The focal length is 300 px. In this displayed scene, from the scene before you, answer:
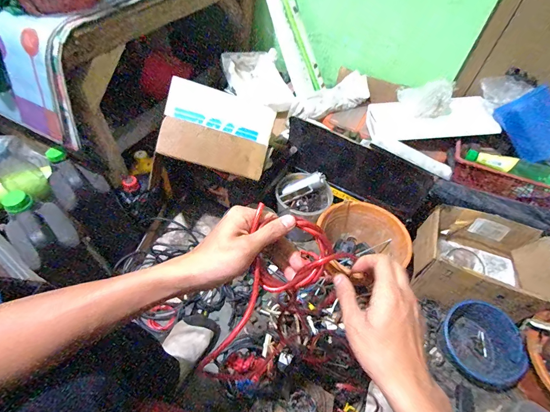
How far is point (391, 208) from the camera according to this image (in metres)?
0.922

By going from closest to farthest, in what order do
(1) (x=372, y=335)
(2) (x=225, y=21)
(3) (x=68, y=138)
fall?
(1) (x=372, y=335) < (3) (x=68, y=138) < (2) (x=225, y=21)

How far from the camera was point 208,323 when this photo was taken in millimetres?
798

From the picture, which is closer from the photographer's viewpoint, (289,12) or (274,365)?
(274,365)

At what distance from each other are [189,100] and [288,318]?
595 mm

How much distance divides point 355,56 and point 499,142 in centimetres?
51.5

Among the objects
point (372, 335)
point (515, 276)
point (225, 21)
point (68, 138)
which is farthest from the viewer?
point (225, 21)

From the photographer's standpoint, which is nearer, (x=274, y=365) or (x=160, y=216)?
(x=274, y=365)

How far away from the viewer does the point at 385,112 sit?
0.918 m

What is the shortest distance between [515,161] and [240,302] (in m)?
0.822

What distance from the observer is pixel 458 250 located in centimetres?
90.7

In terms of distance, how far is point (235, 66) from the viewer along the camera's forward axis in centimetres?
102.6

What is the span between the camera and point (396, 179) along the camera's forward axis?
35.70 inches

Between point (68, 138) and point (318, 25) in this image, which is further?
point (318, 25)

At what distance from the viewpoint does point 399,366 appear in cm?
26.4

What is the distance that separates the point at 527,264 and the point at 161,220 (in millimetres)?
1044

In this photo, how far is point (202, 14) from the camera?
0.877 metres

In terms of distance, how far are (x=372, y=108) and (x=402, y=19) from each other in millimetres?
260

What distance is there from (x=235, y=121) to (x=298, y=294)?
1.556 ft

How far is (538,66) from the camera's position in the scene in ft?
2.859

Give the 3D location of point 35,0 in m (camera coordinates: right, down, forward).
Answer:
(-0.458, -0.392, 0.565)

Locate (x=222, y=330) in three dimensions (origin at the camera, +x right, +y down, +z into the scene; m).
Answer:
(-0.142, 0.341, 0.797)

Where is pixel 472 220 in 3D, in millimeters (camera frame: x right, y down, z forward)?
(565, 42, 856)
